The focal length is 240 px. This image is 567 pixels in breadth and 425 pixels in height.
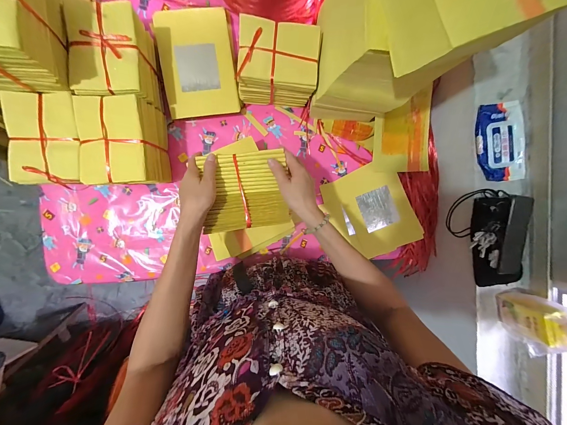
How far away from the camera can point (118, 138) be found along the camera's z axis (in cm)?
47.2

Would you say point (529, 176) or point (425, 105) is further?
point (425, 105)

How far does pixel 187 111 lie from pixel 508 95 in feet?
2.433

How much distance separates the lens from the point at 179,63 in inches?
21.94

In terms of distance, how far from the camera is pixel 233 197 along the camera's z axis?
0.445 metres

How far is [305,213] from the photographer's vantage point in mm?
410

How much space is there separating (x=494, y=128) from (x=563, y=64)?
142mm

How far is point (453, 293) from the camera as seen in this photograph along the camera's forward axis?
0.608 meters

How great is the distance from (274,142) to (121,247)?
0.461 meters

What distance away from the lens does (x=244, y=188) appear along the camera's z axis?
451 millimetres

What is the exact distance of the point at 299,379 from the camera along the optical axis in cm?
21.9

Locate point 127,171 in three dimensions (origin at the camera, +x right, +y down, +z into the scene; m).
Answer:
(-0.308, -0.081, 0.480)

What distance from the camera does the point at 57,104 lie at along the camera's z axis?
1.517ft

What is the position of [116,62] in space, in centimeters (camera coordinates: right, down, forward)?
(-31.1, -28.1, 45.4)

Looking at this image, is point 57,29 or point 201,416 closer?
point 201,416

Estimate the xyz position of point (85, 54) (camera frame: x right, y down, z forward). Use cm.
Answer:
(-35.8, -28.7, 44.1)

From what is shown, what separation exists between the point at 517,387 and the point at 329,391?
2.096 feet

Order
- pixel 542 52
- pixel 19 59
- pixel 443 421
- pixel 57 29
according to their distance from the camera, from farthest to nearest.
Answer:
1. pixel 542 52
2. pixel 57 29
3. pixel 19 59
4. pixel 443 421

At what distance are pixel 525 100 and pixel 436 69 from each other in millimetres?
322

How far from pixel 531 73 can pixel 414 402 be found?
0.705 m

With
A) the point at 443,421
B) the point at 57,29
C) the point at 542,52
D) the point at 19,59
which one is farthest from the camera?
the point at 542,52

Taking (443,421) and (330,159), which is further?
(330,159)

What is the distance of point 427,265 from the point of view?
67.8cm
